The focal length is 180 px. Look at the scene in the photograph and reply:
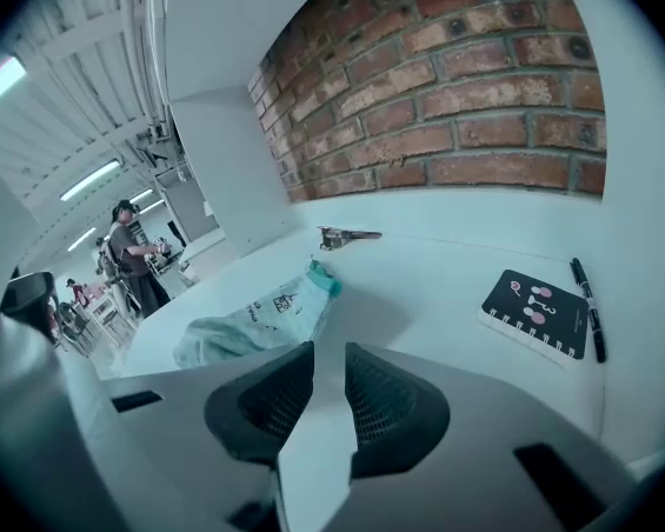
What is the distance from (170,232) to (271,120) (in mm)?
5473

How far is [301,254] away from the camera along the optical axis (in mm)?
382

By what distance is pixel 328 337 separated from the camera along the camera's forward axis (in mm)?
177

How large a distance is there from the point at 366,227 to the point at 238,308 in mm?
289

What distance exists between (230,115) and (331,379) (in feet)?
2.14

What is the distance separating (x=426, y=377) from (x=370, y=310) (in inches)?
4.98

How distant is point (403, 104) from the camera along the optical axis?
0.770ft

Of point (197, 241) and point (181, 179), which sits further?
point (181, 179)

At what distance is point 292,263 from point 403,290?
23.3 cm

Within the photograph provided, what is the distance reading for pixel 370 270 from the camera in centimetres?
25.6

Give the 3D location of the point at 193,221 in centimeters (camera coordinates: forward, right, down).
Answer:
(197.4, -185.8, -57.7)

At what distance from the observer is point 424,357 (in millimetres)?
128

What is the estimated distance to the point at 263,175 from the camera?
0.49m

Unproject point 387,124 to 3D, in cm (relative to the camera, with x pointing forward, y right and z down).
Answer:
(27.8, 10.8, -27.4)

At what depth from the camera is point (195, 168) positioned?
1.200 feet

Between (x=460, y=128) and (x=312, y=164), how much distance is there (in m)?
0.40

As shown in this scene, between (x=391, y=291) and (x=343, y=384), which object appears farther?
(x=391, y=291)

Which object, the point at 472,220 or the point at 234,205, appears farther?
the point at 234,205

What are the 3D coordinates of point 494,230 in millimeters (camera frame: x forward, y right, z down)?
(186, 218, -46)

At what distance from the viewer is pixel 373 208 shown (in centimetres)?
32.7

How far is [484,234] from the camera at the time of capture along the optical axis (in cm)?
20.0

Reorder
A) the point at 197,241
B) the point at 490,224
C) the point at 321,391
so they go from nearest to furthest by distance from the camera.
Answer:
the point at 321,391 < the point at 490,224 < the point at 197,241

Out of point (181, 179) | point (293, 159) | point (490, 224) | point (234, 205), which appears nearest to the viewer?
point (490, 224)
